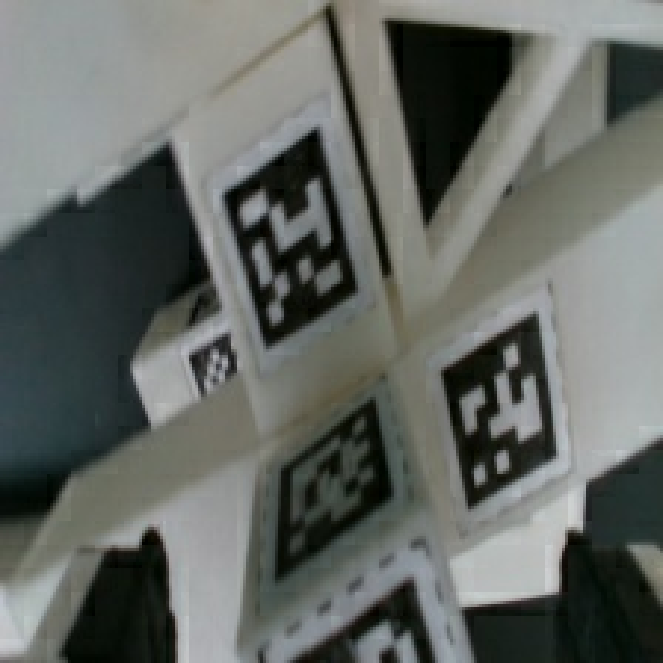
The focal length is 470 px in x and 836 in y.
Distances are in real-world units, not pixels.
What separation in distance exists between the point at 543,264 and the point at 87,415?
0.19 m

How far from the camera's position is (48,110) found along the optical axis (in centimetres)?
8.7

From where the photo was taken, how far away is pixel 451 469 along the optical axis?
10.1 cm

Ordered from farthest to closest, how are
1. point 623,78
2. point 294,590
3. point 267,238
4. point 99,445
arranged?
point 99,445, point 623,78, point 267,238, point 294,590

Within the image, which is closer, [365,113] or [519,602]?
[365,113]

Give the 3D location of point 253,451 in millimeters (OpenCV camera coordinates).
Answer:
(-17, 15, 97)

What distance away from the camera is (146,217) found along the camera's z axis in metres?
0.19

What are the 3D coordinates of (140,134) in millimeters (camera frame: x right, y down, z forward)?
(-37, -20, 88)

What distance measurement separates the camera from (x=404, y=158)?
0.10m

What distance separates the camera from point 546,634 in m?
0.23

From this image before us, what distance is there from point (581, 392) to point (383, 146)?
0.164 ft

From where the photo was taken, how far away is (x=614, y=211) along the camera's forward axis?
9.2 centimetres

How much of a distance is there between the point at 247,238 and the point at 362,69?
0.03m

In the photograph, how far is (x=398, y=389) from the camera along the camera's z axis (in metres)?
0.09

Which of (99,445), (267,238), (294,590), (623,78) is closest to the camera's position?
(294,590)

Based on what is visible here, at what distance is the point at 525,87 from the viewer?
0.10 meters

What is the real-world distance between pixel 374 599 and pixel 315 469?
22 mm

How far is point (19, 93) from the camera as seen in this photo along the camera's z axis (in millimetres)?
86

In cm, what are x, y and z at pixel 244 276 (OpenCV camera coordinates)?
(-1.8, -0.5, 9.2)

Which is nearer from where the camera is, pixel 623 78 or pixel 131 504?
pixel 131 504

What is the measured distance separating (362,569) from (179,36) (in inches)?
2.34

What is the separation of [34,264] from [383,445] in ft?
0.58

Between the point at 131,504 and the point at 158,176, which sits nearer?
the point at 131,504
